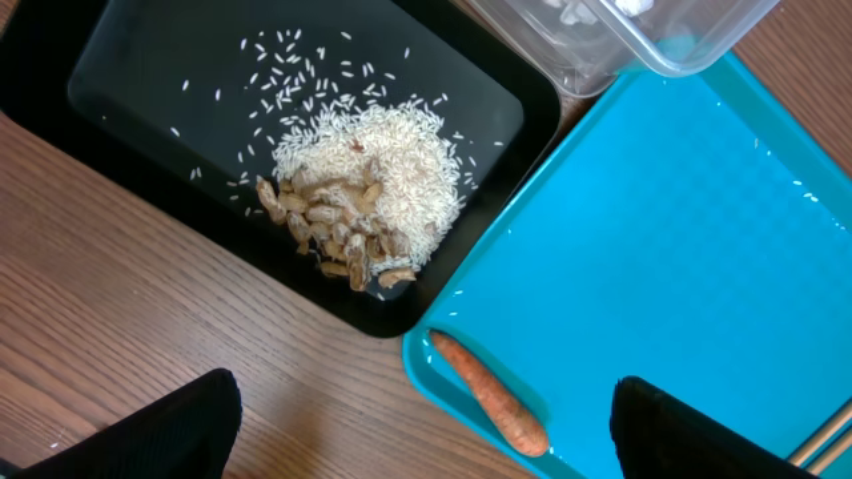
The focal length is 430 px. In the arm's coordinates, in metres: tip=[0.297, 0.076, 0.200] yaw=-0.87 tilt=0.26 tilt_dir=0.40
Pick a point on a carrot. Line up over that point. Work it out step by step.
Carrot: pixel (519, 426)
Where the gripper would land: (402, 230)
Offset right in the image ≈ 0.083 m
Offset up in the image ≈ -0.139 m
Image right, in the arm's axes = (cos(yaw), sin(yaw)) = (cos(-0.87), sin(-0.87)) = (0.645, -0.764)
Image up, in the arm's axes = (-sin(yaw), cos(yaw)) = (0.764, 0.645)
Move = offset right × image right + offset up × image up = 0.083 × (0.645, -0.764) + (-0.139) × (0.764, 0.645) = (-0.053, -0.153) m
New position = tip + move = (0.297, 0.076) + (-0.053, -0.153) = (0.244, -0.077) m
Distance to move = √((-0.053)² + (-0.153)²) = 0.162 m
Lined up already (within 0.02 m)? 0.162 ≥ 0.02, so no
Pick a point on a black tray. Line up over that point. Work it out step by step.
Black tray: pixel (101, 105)
Where the gripper would land: (402, 230)
Offset right in the image ≈ -0.187 m
Offset up in the image ≈ 0.076 m
Image right, in the arm's axes = (cos(yaw), sin(yaw)) = (cos(-0.87), sin(-0.87)) = (0.645, -0.764)
Image up, in the arm's axes = (-sin(yaw), cos(yaw)) = (0.764, 0.645)
Move = offset right × image right + offset up × image up = -0.187 × (0.645, -0.764) + 0.076 × (0.764, 0.645) = (-0.063, 0.192) m
New position = tip + move = (0.297, 0.076) + (-0.063, 0.192) = (0.234, 0.268) m
Distance to move = √((-0.063)² + 0.192²) = 0.202 m
Lined up already (within 0.02 m)? 0.202 ≥ 0.02, so no
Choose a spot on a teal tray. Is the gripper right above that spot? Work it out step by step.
Teal tray: pixel (655, 270)
Where the gripper would land: (402, 230)
Offset right in the image ≈ 0.184 m
Offset up in the image ≈ -0.031 m
Image right, in the arm's axes = (cos(yaw), sin(yaw)) = (cos(-0.87), sin(-0.87)) = (0.645, -0.764)
Image up, in the arm's axes = (-sin(yaw), cos(yaw)) = (0.764, 0.645)
Move = offset right × image right + offset up × image up = 0.184 × (0.645, -0.764) + (-0.031) × (0.764, 0.645) = (0.095, -0.161) m
New position = tip + move = (0.297, 0.076) + (0.095, -0.161) = (0.392, -0.085) m
Distance to move = √(0.095² + (-0.161)²) = 0.187 m
Lined up (within 0.02 m)? 0.187 ≥ 0.02, so no
